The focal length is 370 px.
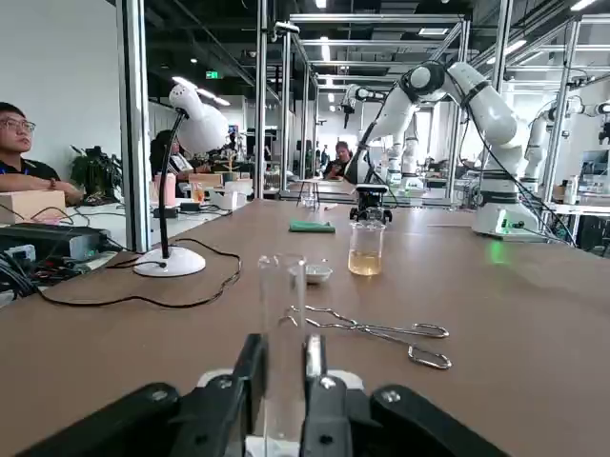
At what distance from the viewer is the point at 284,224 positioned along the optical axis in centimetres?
130.9

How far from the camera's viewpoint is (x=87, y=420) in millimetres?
92

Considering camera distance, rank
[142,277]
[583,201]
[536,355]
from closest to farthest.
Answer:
[536,355] → [142,277] → [583,201]

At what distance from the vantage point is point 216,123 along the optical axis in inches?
30.55

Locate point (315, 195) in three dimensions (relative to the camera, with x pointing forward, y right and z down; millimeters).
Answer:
(1838, 42, -189)

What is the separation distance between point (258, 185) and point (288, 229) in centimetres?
96.5

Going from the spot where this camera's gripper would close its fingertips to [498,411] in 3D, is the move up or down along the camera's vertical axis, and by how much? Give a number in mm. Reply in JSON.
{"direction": "down", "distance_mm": 117}

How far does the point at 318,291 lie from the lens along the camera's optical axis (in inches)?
25.53

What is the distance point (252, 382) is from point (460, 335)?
1.486 feet

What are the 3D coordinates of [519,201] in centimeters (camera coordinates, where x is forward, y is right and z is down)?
(120.3, 69.9, -10.6)

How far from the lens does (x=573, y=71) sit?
2.568 m

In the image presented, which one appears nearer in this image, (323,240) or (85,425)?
(85,425)

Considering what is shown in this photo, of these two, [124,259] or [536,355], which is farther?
[124,259]

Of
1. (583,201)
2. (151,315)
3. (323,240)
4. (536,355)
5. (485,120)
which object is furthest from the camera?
(583,201)

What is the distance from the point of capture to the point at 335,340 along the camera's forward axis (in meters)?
0.474

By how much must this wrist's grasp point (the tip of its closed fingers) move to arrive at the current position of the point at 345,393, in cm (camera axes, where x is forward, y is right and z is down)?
(-5.2, 1.9, -0.5)

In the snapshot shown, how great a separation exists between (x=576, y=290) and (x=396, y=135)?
0.763 meters

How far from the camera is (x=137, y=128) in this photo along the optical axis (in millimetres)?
792

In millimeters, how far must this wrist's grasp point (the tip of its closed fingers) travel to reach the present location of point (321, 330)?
351

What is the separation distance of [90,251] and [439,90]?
111.0 cm

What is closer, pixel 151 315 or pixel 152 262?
pixel 151 315

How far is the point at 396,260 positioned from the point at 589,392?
0.512m

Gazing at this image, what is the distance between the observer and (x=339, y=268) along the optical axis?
795 mm

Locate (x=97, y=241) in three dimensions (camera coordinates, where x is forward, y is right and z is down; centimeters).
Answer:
(83.0, -47.2, 1.7)

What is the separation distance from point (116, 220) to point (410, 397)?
1405 millimetres

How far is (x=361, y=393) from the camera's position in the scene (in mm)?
114

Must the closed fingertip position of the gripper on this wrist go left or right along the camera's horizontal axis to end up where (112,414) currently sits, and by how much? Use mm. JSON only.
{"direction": "left", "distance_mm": 42}
